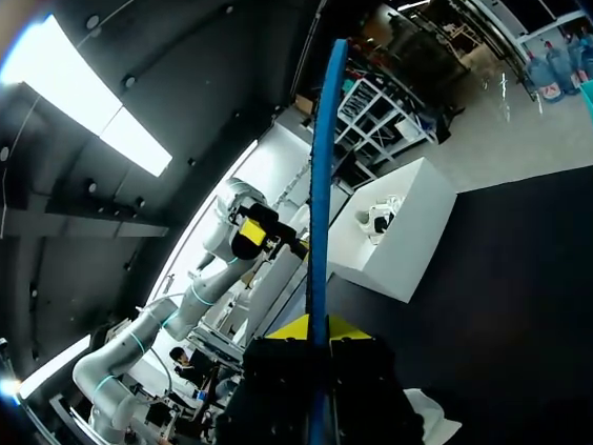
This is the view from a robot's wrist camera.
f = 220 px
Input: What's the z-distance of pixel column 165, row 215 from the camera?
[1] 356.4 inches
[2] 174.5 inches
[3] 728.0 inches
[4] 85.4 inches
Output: 2
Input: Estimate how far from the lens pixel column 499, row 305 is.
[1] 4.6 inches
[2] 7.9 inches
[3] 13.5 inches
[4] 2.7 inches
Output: 2
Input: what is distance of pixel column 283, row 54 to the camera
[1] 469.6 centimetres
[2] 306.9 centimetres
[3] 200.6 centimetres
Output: 2
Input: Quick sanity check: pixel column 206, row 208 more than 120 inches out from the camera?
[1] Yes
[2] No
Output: 1
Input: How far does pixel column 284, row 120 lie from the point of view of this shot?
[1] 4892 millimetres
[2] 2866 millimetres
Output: 1
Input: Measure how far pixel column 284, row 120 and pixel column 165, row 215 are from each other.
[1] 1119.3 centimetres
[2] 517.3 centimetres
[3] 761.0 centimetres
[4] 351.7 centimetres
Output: 4
